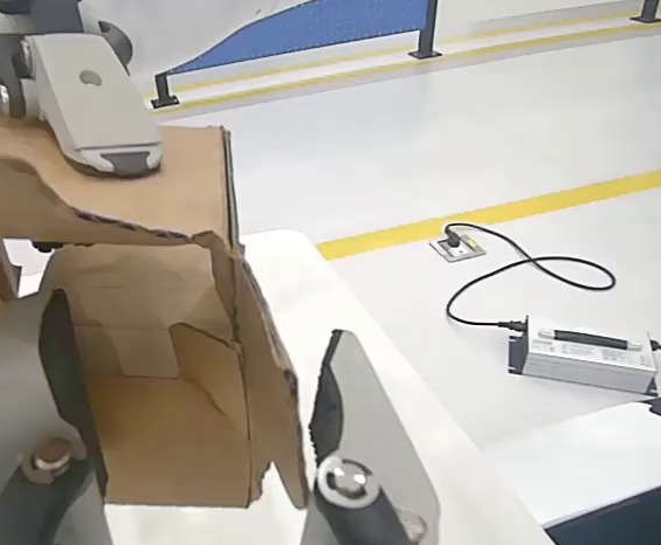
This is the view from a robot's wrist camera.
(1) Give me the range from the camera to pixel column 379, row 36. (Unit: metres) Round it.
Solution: 3.4
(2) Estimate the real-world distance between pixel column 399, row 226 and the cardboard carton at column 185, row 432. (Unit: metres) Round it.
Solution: 1.8
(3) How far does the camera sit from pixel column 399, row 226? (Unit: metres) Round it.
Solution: 1.9
